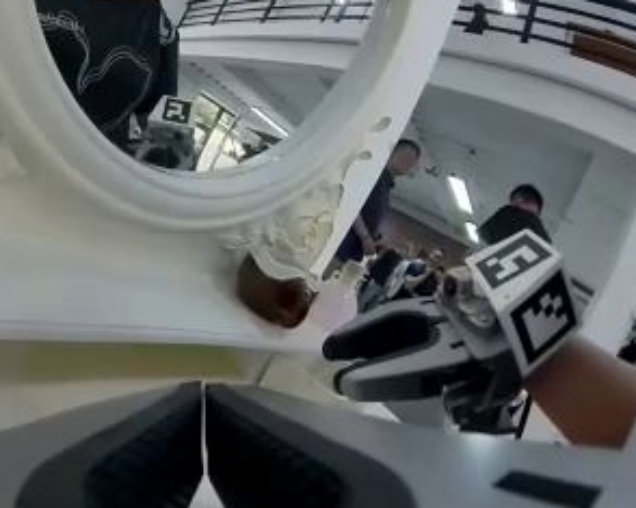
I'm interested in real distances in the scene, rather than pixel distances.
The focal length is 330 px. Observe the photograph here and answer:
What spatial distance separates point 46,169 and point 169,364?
0.253 meters

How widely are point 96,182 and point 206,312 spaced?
0.550 ft

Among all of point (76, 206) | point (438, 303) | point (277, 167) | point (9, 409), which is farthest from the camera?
point (277, 167)

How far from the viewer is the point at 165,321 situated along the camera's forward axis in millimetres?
248

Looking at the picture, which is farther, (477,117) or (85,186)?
(477,117)

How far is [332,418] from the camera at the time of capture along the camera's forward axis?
85 mm

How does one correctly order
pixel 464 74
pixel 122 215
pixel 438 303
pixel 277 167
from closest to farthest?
pixel 122 215
pixel 438 303
pixel 277 167
pixel 464 74

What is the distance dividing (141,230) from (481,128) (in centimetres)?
341.6

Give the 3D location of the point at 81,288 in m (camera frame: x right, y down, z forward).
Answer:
(-0.178, 0.032, 0.206)

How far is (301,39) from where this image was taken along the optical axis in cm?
368.1

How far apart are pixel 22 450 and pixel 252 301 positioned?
0.341 meters

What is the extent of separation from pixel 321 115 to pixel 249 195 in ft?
0.607

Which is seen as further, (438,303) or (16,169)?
(438,303)

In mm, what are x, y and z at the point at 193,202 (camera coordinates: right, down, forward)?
(-122, -52, 307)

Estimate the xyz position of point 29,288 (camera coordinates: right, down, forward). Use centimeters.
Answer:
(-18.9, 2.9, 16.2)

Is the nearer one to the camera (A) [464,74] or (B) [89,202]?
(B) [89,202]

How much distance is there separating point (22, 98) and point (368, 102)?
42.5 cm

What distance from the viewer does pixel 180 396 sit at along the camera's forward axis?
0.307ft

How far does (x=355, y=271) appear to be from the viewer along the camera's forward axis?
516 mm

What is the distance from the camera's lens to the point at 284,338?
0.372m

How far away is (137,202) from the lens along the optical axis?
0.259 metres

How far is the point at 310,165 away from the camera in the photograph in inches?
16.60

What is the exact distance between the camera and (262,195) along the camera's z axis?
1.235 ft
